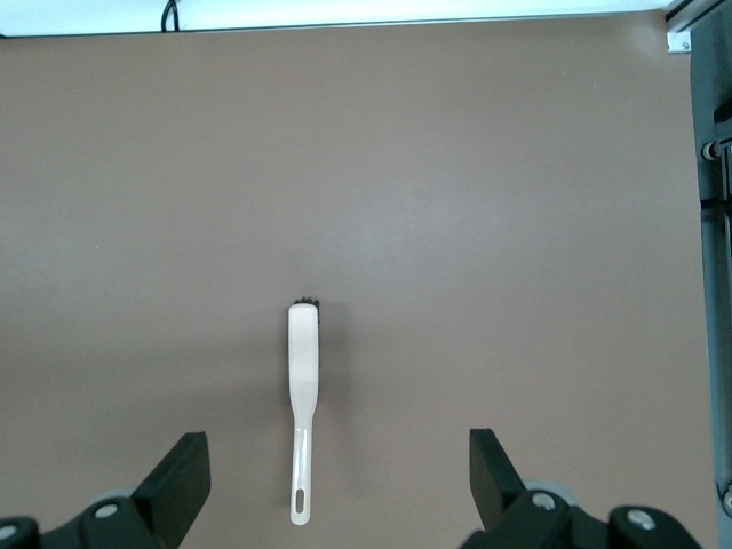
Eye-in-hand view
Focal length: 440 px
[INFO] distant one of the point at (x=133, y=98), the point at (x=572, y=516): The point at (x=133, y=98).
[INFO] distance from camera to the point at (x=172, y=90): 61 cm.
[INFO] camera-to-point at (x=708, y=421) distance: 65 cm.
